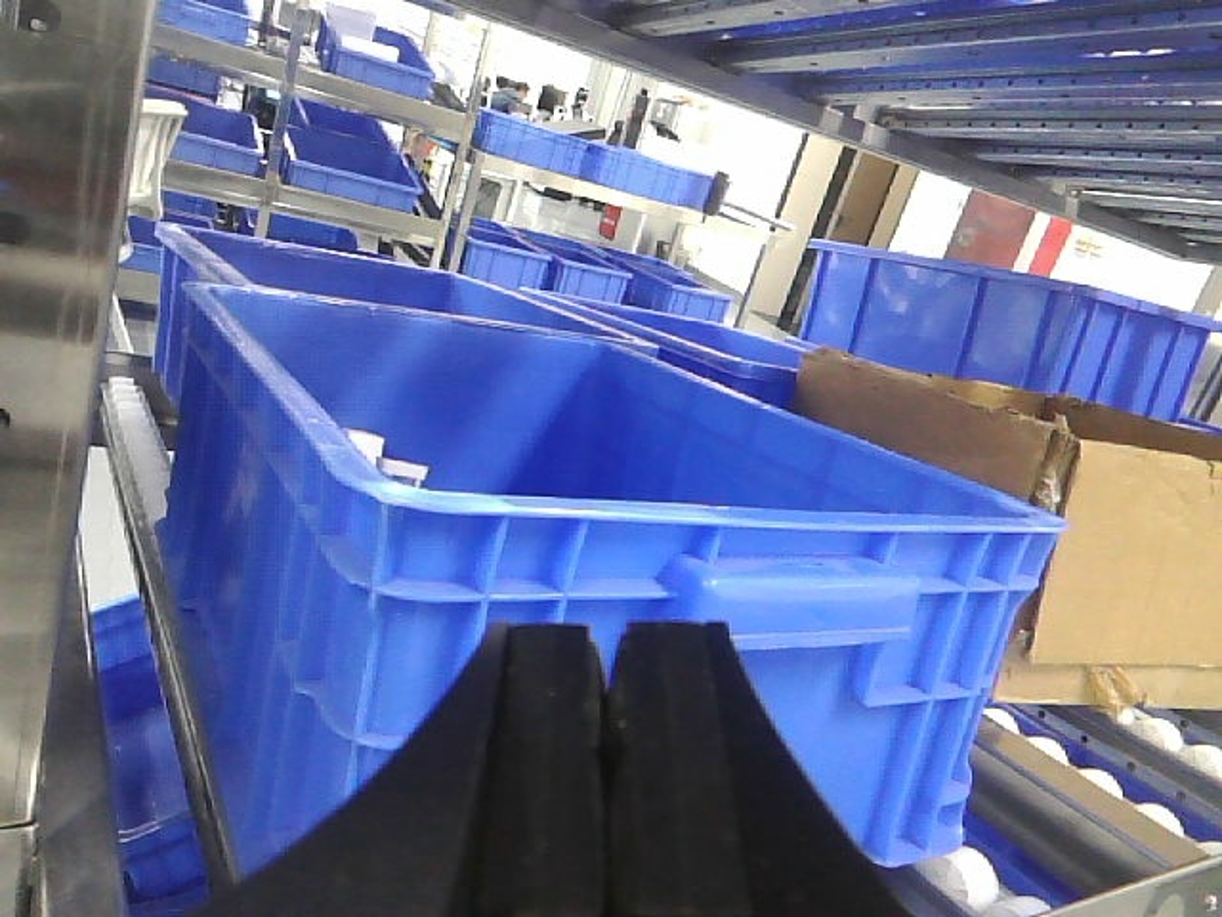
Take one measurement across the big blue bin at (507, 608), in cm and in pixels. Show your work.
Real size ≈ 41.7 cm
Opposite edges: (168, 570), (997, 663)
Size in pixels = √((997 − 168)² + (663 − 570)²) = 834 px
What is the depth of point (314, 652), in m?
0.302
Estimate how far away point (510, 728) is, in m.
0.095
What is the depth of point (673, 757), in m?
0.087
